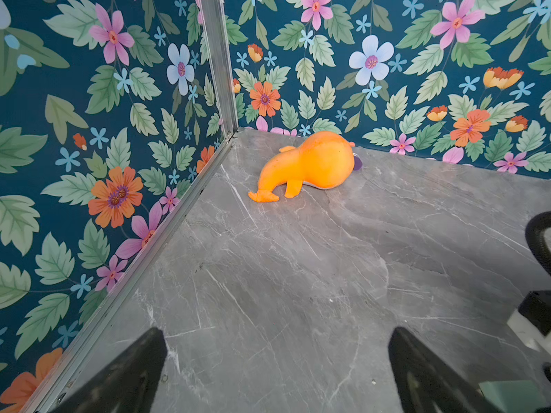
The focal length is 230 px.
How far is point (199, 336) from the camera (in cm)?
31.7
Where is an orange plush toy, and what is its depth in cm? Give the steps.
Pixel: (318, 164)
Edge pixels: (258, 185), (352, 150)
Size in pixels = sqrt((352 - 258)^2 + (185 - 150)^2) = 100 px
Physical size: about 19.8 cm
Distance from the camera = focal length * physical size / size in pixels = 230 * 19.8 / 100 = 45.5 cm
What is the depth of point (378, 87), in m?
0.518
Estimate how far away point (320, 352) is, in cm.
30.6
